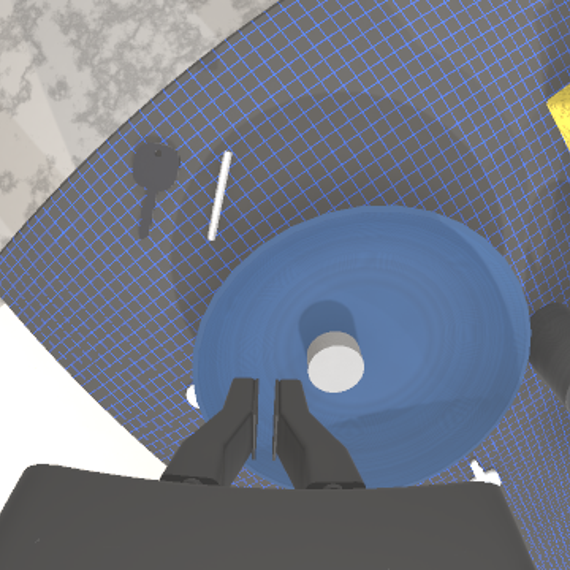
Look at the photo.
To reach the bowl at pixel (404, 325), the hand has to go right.
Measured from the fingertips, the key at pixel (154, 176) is 13.5 cm away.
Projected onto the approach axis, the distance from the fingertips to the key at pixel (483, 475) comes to 9.2 cm.
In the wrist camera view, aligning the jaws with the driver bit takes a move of 2.7 cm to the left and 5.3 cm up.
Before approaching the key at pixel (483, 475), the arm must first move 17.9 cm to the right and 16.3 cm down.
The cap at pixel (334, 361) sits 9.5 cm from the gripper's fingertips.
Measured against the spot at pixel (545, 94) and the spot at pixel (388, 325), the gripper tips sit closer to the spot at pixel (388, 325).
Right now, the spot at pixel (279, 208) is 11.3 cm from the gripper tips.
